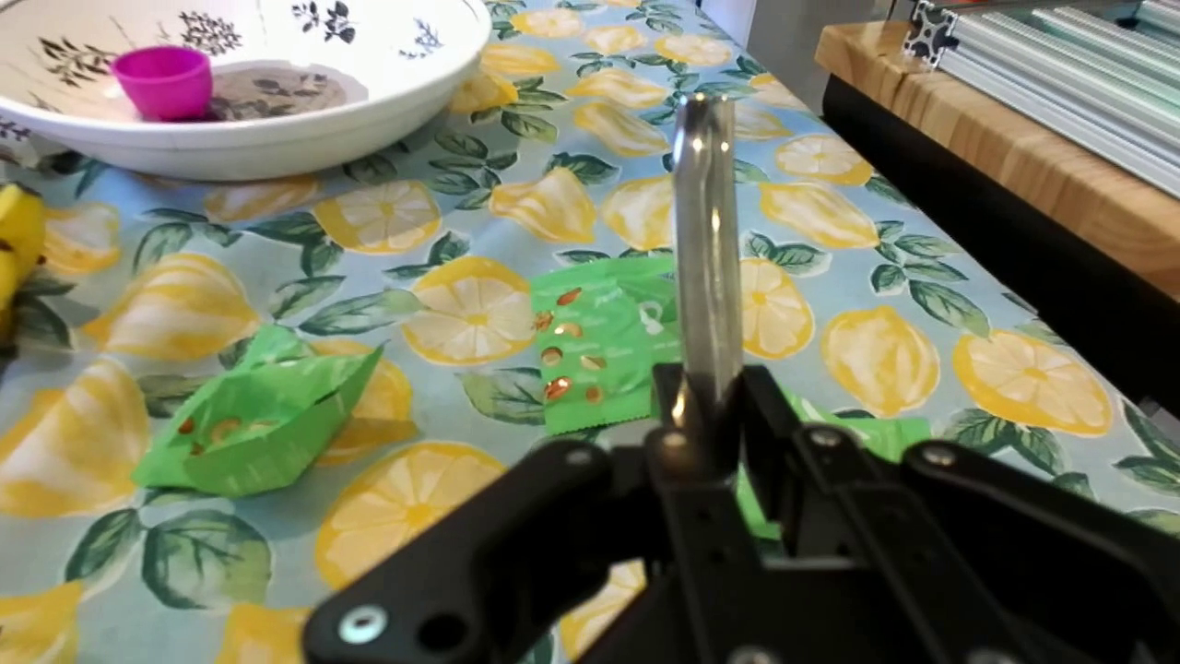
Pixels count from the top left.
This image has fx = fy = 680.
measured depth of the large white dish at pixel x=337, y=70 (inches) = 21.7
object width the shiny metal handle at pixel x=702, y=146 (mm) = 15
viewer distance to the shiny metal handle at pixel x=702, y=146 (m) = 0.160
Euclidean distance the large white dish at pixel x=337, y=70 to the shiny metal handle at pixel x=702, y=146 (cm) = 48.6
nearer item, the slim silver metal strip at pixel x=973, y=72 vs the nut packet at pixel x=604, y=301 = nut packet
